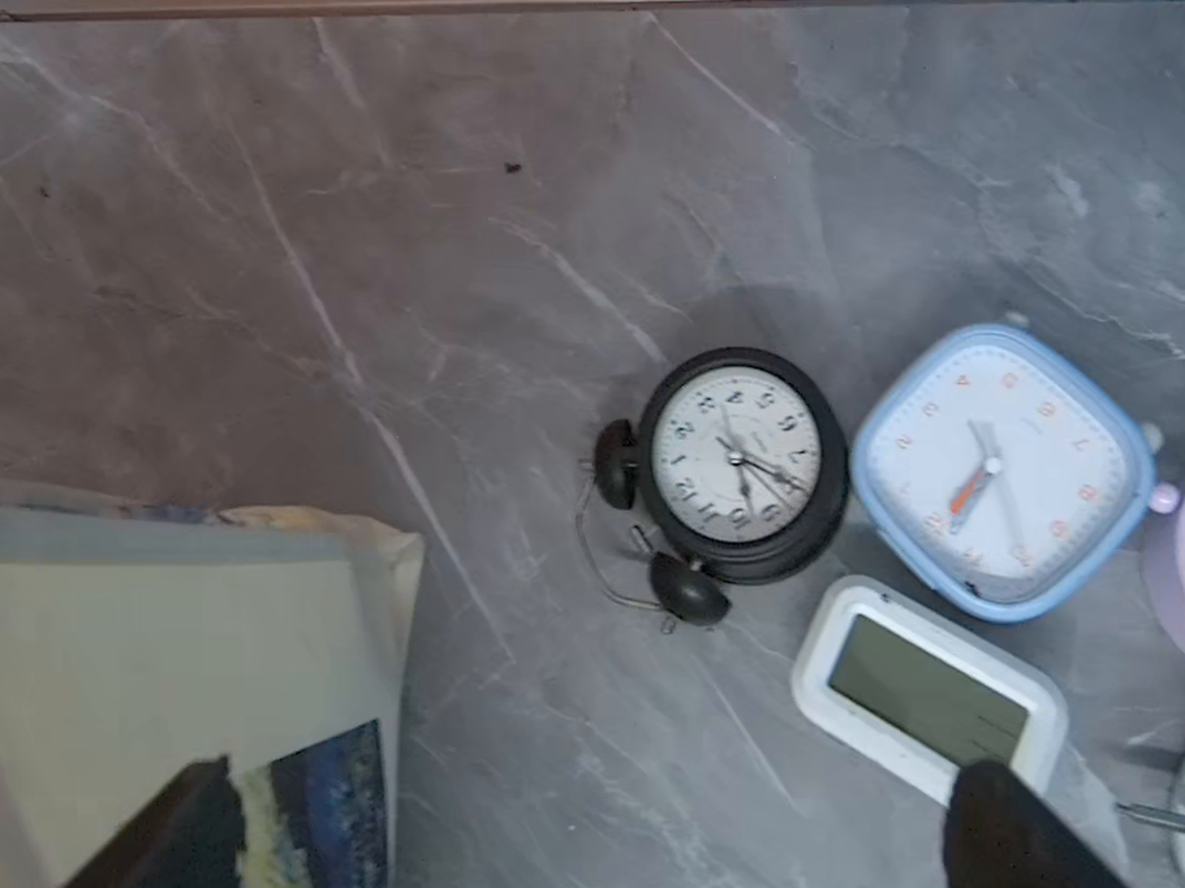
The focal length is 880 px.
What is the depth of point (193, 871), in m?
0.086
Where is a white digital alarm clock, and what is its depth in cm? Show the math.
Location: (935, 702)
Edges: (892, 770), (967, 633)
Apparent size = √((967 − 892)² + (770 − 633)²) = 156 px
Actual size ≈ 5.3 cm
Distance = focal length × actual size ÷ apparent size = 880 × 5.3 ÷ 156 = 29.9 cm
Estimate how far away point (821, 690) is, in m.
0.326
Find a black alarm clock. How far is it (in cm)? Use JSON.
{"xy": [727, 457], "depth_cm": 35.8}
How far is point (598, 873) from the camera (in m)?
0.350
